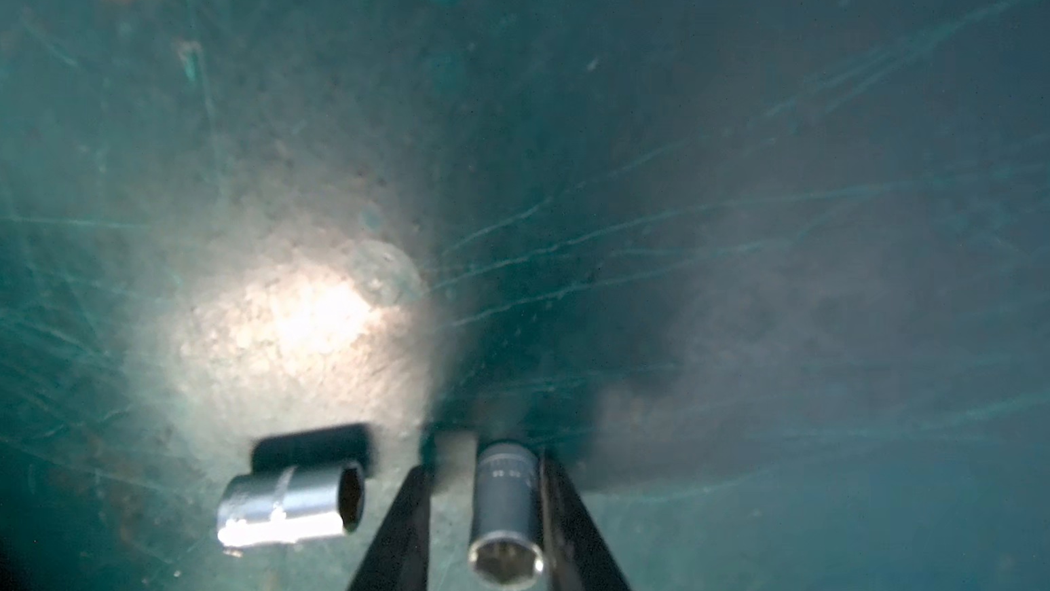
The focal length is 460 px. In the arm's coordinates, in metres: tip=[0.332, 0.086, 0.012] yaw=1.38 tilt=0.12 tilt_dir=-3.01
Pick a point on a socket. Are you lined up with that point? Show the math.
Socket: at (506, 512)
Going straight down, the gripper lands at: (498, 515)
Offset right in the image ≈ 0.000 m
Offset up in the image ≈ 0.013 m
Image right, in the arm's axes = (cos(yaw), sin(yaw)) = (cos(1.38), sin(1.38)) = (0.190, 0.982)
Image up, in the arm's axes = (-sin(yaw), cos(yaw)) = (-0.982, 0.190)
Move = offset right · image right + offset up · image up = 0.000 · (0.190, 0.982) + 0.013 · (-0.982, 0.190) = (-0.013, 0.002) m
New position = tip + move = (0.332, 0.086) + (-0.013, 0.002) = (0.319, 0.088) m
Distance to move = √((-0.013)² + 0.002²) = 0.013 m
Lined up (within 0.02 m)? 0.013 < 0.02, so yes
